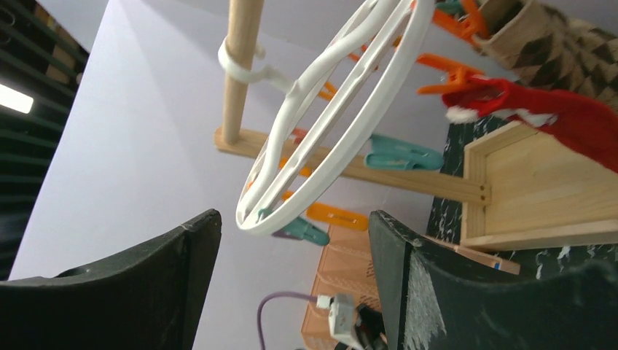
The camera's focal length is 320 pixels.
(1) If the photo were flipped horizontally, which side would the argyle sock at (554, 44) be on, right or left?
Solution: Left
(2) To approach the argyle sock at (554, 44), should a gripper at the image's centre head left or right in the picture?
Solution: Right
(3) If the image is read out row by row starting from the top, is the argyle sock at (554, 44) reached after the red sock at (568, 117)?
Solution: No
